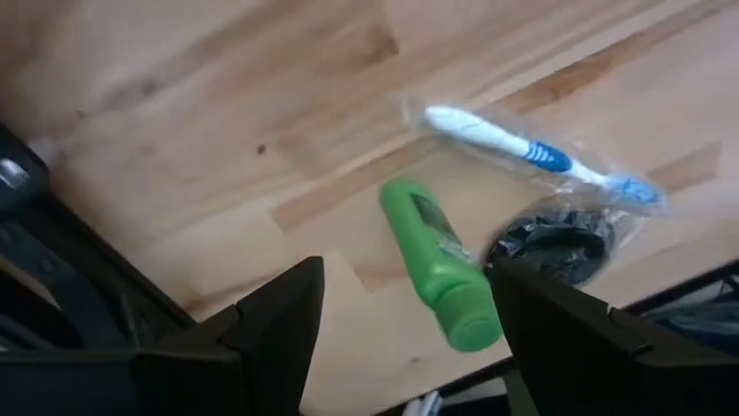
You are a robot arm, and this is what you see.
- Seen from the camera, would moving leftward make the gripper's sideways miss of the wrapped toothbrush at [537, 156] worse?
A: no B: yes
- B
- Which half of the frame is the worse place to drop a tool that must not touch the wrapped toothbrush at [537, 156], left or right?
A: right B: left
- A
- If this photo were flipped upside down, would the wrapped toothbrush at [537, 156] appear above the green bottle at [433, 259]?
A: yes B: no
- B
